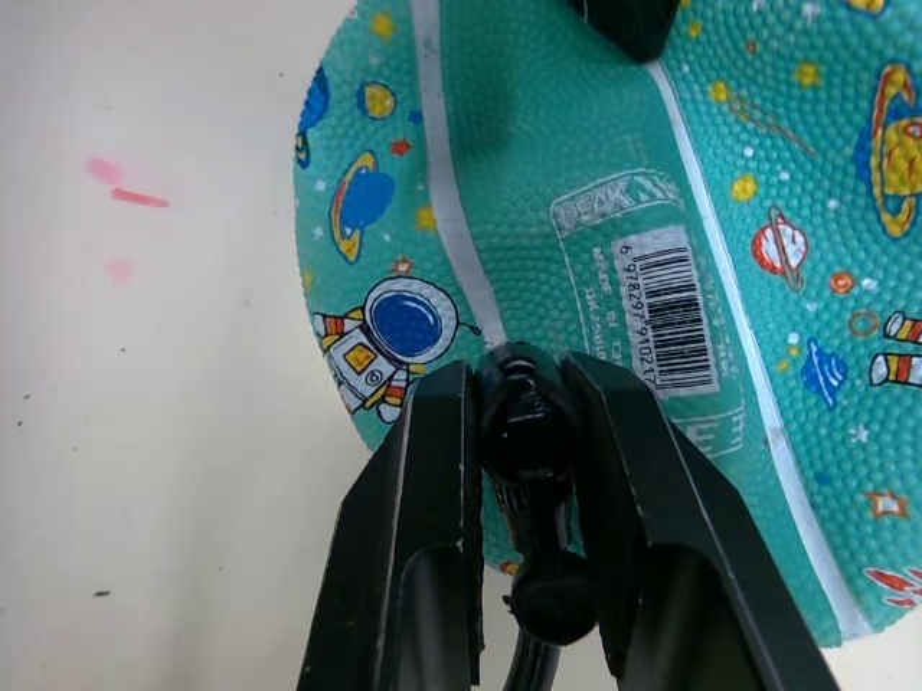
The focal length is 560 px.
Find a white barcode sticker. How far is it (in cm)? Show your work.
Position in the image: (660, 288)
Endpoints: (650, 233), (679, 394)
Apparent size = sqrt((679 - 650)^2 + (394 - 233)^2) = 164 px
Actual size ≈ 3.1 cm
Depth = focal length * actual size / apparent size = 560 * 3.1 / 164 = 10.6 cm
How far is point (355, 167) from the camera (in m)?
0.116
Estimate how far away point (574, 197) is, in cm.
11.3
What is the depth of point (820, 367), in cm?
10.8
